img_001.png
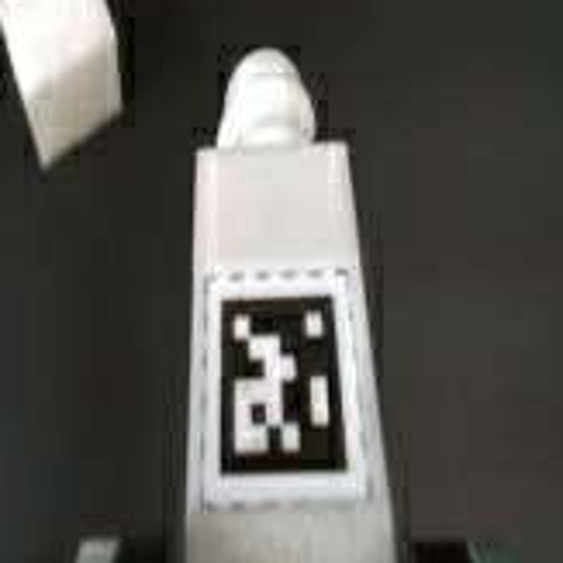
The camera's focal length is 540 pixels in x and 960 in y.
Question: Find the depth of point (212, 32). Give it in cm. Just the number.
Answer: 20.9

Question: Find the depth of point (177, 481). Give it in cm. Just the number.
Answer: 18.2

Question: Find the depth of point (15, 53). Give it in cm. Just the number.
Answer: 16.1

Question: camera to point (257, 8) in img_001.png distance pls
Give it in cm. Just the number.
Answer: 21.5

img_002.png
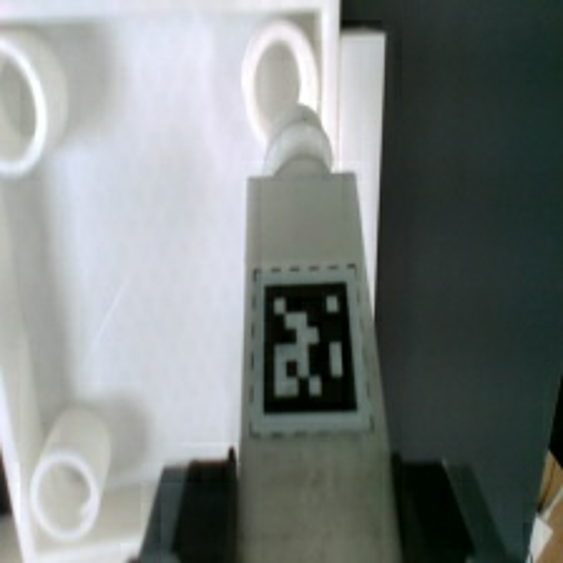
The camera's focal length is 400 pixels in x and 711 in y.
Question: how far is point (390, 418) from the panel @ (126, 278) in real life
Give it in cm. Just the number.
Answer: 16.3

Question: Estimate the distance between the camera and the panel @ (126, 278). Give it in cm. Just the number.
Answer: 20.2

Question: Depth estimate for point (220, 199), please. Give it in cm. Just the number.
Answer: 20.4

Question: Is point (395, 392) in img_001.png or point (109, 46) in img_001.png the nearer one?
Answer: point (109, 46) in img_001.png

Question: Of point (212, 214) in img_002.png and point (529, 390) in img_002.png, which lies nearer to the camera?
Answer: point (212, 214) in img_002.png

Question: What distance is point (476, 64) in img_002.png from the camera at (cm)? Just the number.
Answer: 21.2

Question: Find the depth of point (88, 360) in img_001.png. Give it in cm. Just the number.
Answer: 18.1

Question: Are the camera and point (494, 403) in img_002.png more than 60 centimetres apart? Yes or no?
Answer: no

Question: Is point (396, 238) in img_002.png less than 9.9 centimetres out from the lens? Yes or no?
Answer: no

